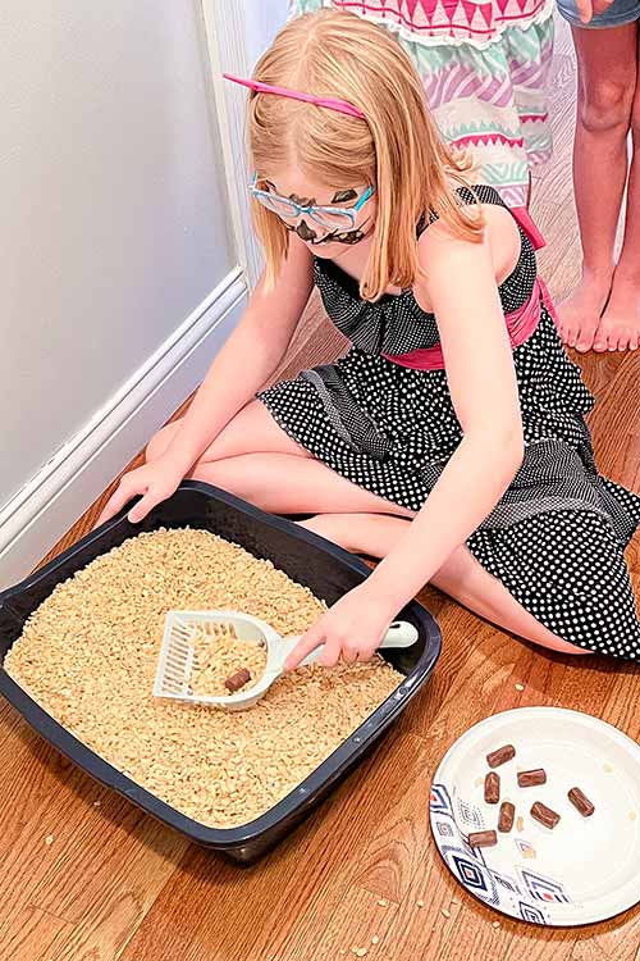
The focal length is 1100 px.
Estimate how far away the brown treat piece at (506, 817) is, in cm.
117.0
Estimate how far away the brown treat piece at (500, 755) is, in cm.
121.2
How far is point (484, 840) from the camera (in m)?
1.148
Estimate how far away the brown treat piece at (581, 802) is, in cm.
117.5
